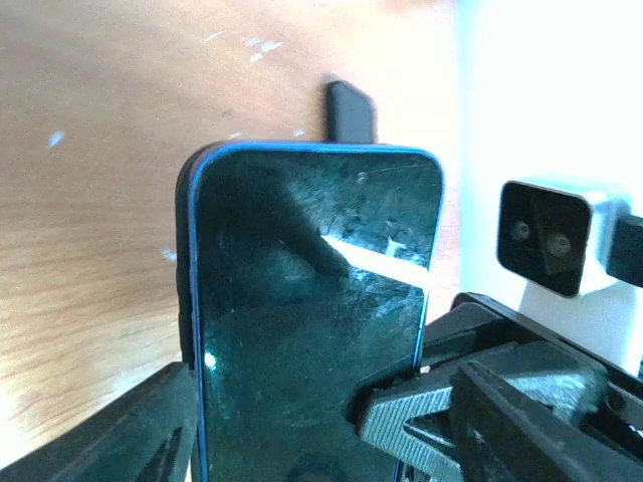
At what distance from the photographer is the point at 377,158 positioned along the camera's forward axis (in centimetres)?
10.4

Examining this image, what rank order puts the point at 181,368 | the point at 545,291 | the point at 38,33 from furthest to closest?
the point at 545,291
the point at 38,33
the point at 181,368

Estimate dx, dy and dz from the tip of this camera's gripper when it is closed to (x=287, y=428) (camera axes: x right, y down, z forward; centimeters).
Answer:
(-1.1, 2.2, 2.4)

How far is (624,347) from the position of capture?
0.498 feet

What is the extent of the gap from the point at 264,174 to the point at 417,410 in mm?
91

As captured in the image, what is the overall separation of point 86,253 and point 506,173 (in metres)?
0.744

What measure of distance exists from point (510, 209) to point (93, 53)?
18.4 cm

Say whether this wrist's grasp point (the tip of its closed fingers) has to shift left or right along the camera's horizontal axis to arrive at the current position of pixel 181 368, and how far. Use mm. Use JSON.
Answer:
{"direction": "left", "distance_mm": 32}

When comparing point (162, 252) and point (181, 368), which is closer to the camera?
point (181, 368)

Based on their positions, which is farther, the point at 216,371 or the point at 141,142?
the point at 141,142

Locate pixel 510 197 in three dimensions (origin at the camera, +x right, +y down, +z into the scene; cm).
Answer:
(8.0, -1.9, 16.3)

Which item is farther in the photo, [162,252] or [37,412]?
[162,252]

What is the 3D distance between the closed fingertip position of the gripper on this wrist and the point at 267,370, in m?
0.022

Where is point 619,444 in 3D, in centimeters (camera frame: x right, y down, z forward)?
(10.7, 7.2, 13.8)

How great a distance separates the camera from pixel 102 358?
16.3 centimetres

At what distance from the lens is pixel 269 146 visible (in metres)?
0.092

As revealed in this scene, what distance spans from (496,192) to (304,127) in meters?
0.574

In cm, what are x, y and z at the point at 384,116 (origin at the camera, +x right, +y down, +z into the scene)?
(7.1, -13.4, 42.0)

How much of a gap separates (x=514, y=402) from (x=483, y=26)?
2.821 feet

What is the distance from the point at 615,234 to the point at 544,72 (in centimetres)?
70.8

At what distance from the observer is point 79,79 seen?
0.154m

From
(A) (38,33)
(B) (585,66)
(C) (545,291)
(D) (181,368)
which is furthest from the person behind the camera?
(B) (585,66)

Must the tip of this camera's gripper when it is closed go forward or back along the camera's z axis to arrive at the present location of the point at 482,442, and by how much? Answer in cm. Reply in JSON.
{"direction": "back", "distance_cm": 1.7}

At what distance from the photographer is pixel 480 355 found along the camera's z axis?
0.461 feet

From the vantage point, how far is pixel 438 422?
0.450 feet

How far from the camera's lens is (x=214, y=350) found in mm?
101

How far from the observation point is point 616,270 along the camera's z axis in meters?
0.140
